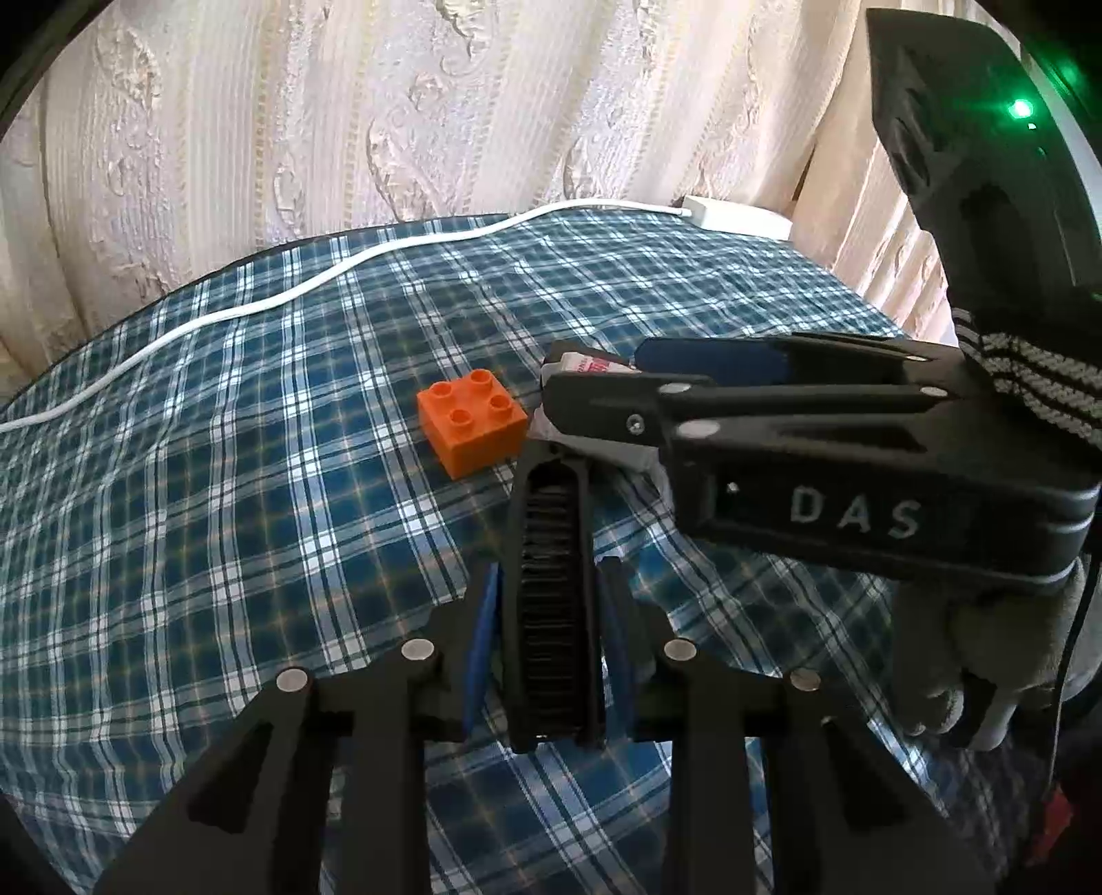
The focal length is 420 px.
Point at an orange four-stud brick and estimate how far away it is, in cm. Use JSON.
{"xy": [472, 420], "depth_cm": 14.3}
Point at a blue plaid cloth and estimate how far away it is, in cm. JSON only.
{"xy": [207, 517], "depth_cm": 12.3}
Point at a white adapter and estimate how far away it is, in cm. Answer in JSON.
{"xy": [737, 214], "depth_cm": 39.4}
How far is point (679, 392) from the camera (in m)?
0.09
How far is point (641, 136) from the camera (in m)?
0.31
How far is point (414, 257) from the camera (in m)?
0.26
